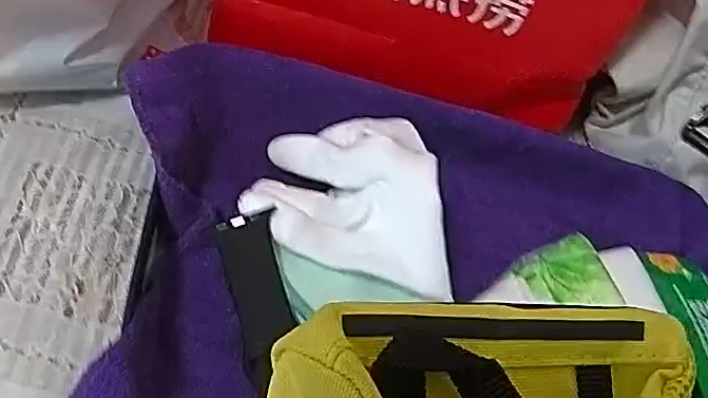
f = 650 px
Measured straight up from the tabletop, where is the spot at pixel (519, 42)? Roughly 7.5 cm.
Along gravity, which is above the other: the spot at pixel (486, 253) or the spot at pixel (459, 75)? The spot at pixel (459, 75).
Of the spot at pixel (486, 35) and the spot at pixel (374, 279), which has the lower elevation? The spot at pixel (374, 279).
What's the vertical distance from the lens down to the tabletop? Roughly 23.3 cm.
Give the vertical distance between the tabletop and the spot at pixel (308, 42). Roughly 3.3 cm.
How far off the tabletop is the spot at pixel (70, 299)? Roughly 0.0 cm.
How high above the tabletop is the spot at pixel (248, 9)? Roughly 4.2 cm.
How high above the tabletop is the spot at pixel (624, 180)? Roughly 2.9 cm.
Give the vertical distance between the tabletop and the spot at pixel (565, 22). Roughly 9.6 cm.
